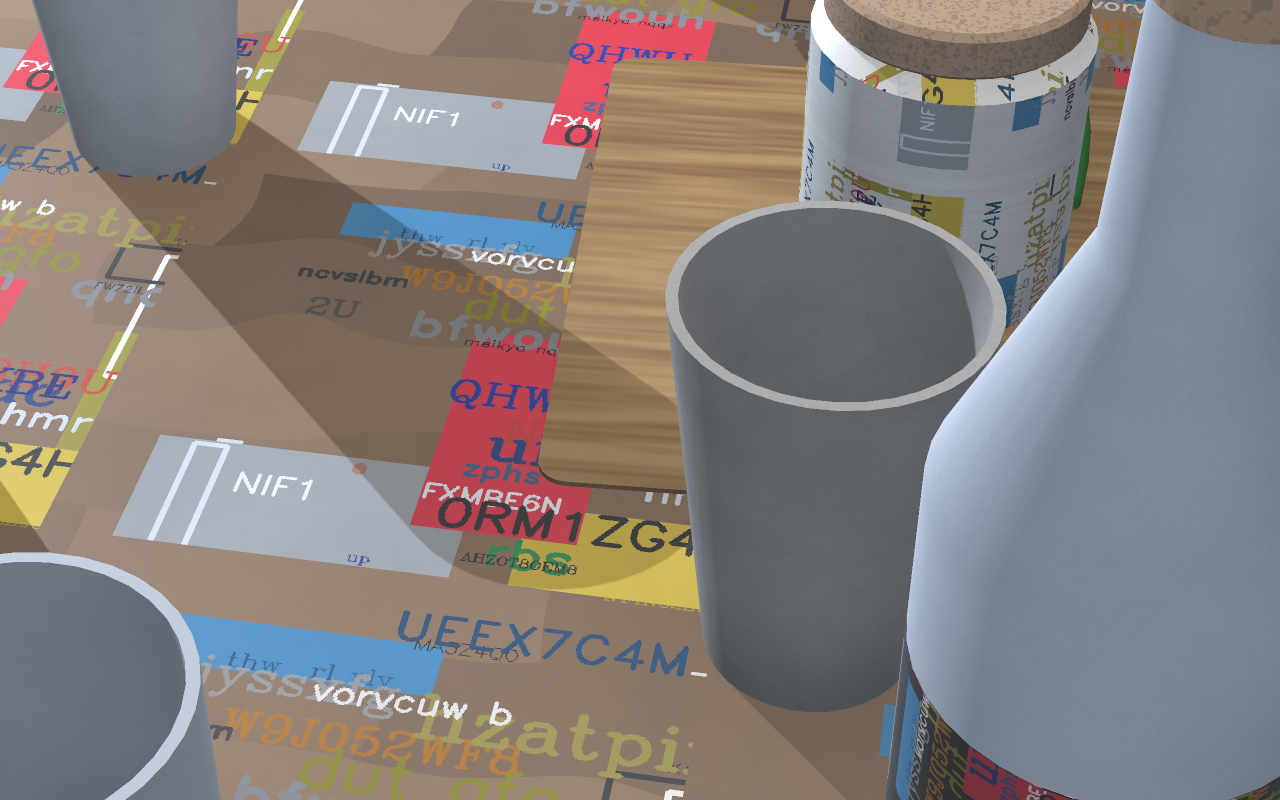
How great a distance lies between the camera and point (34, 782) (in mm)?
569

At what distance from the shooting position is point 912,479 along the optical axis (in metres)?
0.564

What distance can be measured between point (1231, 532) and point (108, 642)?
0.265m

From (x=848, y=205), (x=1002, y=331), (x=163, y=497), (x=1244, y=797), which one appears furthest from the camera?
(x=163, y=497)

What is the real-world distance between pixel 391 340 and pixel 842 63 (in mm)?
160

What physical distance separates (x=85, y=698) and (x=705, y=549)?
0.504ft

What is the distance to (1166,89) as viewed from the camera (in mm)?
348

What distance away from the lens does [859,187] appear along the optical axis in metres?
0.703

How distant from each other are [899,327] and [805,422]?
0.076m

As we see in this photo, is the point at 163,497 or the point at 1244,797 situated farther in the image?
the point at 163,497

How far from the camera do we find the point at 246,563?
661mm

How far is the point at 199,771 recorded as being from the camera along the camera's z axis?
0.500m

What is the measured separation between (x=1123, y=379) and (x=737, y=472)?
20.3 cm

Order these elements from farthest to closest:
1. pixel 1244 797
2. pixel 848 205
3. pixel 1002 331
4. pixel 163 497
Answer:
pixel 163 497
pixel 848 205
pixel 1002 331
pixel 1244 797

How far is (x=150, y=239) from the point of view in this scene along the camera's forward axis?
2.533ft

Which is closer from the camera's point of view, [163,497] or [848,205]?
[848,205]

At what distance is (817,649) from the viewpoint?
0.603 m

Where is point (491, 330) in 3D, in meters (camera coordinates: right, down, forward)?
(-0.045, -0.021, 0.739)

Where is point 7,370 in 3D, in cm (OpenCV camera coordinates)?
(-18.8, -0.9, 72.2)

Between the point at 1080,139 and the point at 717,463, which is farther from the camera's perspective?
the point at 1080,139

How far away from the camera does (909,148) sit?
685 mm

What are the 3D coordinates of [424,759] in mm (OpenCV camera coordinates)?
(-54, 90, 608)

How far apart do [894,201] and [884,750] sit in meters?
0.169
